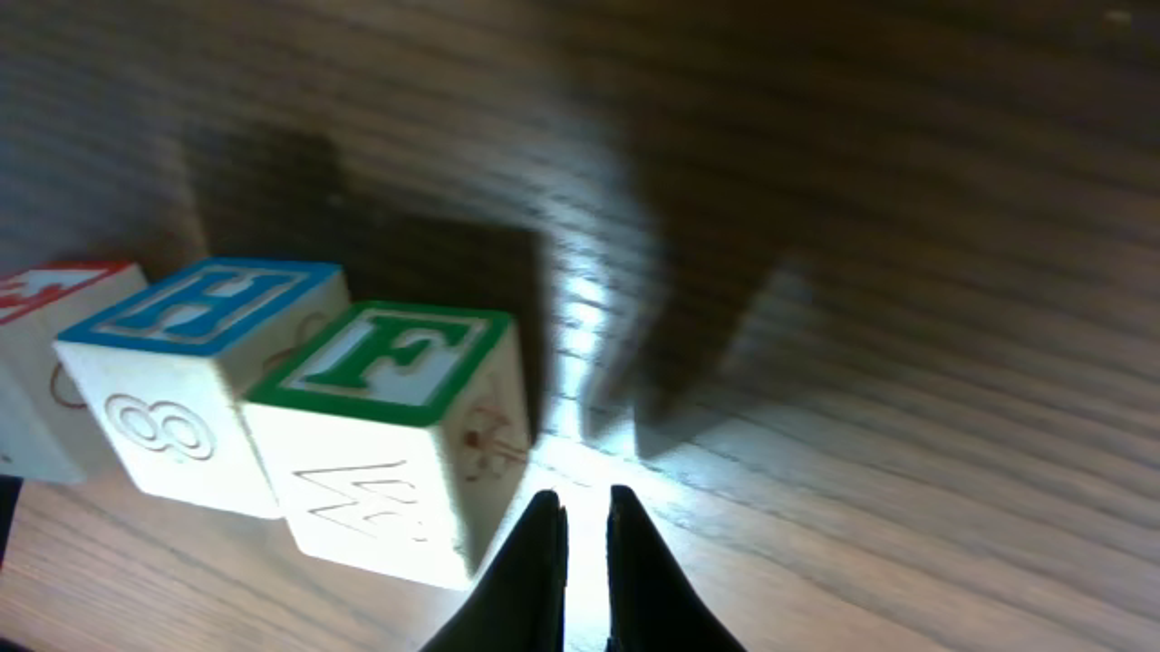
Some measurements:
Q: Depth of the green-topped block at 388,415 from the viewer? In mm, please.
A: About 76 mm.
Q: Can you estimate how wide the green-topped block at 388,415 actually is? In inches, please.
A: Looks like 1.7 in.
